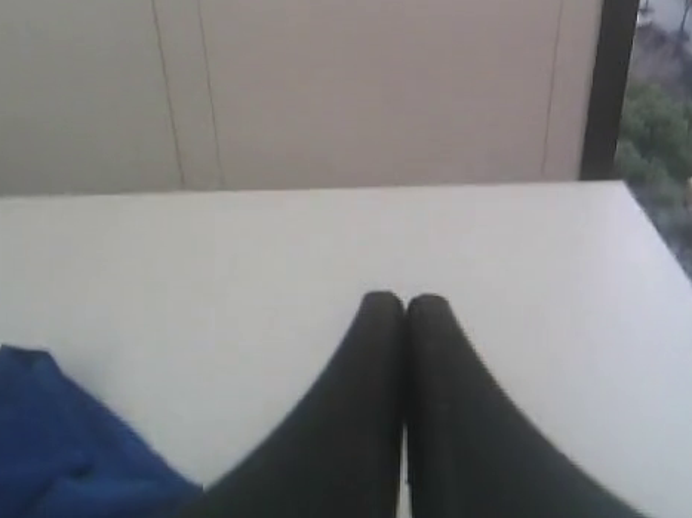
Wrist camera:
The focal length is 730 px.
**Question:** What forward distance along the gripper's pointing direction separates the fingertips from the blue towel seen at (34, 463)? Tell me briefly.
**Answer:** About 9.9 inches along the axis.

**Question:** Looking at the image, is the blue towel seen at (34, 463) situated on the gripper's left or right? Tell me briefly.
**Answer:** Left, that's it.

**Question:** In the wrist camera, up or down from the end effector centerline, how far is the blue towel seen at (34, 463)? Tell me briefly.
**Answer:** Go 10.0 inches down.

